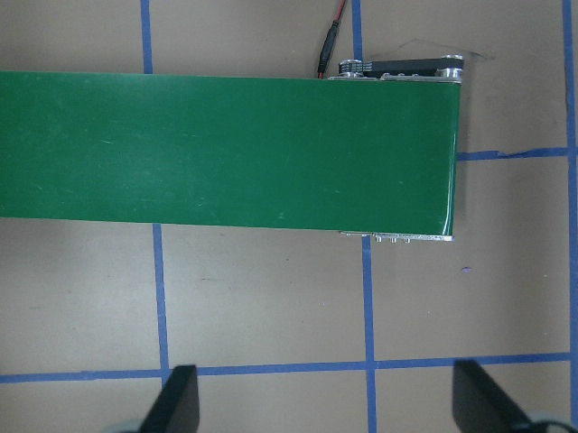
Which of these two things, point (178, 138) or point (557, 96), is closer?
point (178, 138)

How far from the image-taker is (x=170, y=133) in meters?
0.424

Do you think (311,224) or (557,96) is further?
(557,96)

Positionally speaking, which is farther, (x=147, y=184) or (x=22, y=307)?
(x=22, y=307)

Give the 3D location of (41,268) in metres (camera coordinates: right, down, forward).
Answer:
(-0.305, 0.066, 0.502)

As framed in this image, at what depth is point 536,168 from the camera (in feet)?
1.589

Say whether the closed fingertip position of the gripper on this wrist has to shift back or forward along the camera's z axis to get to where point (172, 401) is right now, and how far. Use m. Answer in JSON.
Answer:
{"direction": "back", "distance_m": 0.040}

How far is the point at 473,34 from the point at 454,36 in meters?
0.022

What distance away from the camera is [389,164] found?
0.423 m

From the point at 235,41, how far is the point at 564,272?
0.472 metres

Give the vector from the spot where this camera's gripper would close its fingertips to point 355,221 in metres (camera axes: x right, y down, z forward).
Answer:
(0.052, -0.052, 0.269)

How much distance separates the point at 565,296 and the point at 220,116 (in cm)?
44.8

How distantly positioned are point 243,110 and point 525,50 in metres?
0.332

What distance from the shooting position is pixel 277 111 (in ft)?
1.379

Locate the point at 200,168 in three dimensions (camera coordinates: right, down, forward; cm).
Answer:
(-9.6, -4.7, 42.6)

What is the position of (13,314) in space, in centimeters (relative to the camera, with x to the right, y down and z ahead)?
(-34.3, 12.3, 50.6)

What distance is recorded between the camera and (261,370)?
19.85 inches

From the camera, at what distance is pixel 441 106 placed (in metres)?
0.416

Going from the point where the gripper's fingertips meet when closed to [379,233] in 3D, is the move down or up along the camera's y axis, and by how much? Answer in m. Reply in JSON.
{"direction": "up", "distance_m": 0.040}

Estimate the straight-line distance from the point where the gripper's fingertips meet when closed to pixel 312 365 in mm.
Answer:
365

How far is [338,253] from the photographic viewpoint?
49.4cm

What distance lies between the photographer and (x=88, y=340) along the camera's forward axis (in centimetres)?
50.6

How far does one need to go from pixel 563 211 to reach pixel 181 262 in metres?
0.453

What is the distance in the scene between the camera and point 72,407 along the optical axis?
51.1cm

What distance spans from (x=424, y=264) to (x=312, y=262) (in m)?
0.131
